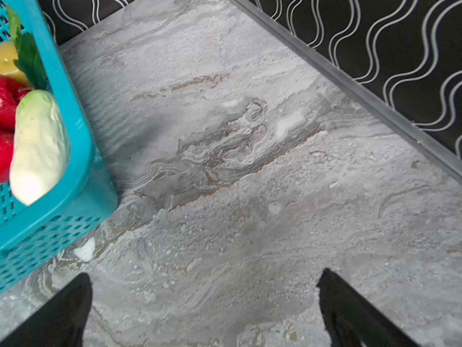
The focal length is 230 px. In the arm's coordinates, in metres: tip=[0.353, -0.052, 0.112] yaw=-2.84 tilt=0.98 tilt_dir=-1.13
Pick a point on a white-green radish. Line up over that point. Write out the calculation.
White-green radish: pixel (40, 147)
Going straight down, the gripper lands at: (231, 286)
Offset right in the picture ≈ -0.170 m
Offset up in the picture ≈ 0.110 m
Picture right, in the arm's axes = (cos(yaw), sin(yaw)) = (cos(-2.84), sin(-2.84)) = (-0.955, -0.297)
Picture up, in the arm's axes = (-sin(yaw), cos(yaw)) = (0.297, -0.955)
Move = offset right × picture right + offset up × picture up = -0.170 × (-0.955, -0.297) + 0.110 × (0.297, -0.955) = (0.195, -0.055) m
New position = tip + move = (0.353, -0.052) + (0.195, -0.055) = (0.548, -0.107) m
Distance to move = √(0.195² + (-0.055)²) = 0.203 m
Lined up before moving (within 0.02 m)? 0.203 ≥ 0.02, so no
